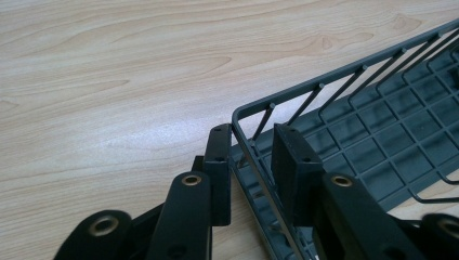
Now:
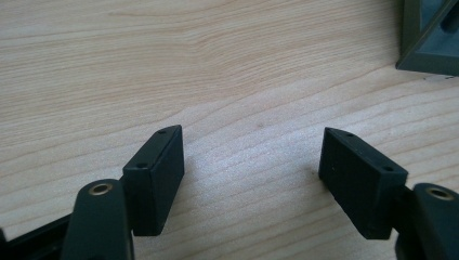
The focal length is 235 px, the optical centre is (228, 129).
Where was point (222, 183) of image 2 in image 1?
out of view
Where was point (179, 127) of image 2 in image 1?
on the gripper
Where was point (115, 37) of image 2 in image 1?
[118, 174]
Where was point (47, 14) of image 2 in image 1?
[55, 144]
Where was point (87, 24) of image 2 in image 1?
[92, 157]
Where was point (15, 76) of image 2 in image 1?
[40, 221]
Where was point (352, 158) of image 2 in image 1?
on the gripper
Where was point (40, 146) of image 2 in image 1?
out of view
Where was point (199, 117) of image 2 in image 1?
out of view
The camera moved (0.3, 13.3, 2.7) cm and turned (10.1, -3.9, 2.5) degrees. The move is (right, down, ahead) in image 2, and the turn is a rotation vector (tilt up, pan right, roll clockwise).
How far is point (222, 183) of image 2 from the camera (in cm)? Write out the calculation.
Match in image 1: out of view, so can't triangulate
Depth by eye ≈ 10.7 cm
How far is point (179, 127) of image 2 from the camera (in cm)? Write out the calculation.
Match in image 1: it moves with the camera, so can't triangulate
Depth by eye ≈ 9.1 cm
